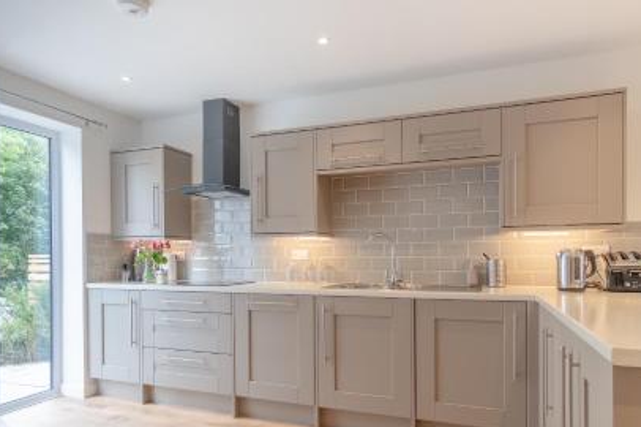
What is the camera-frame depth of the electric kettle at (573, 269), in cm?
259.0
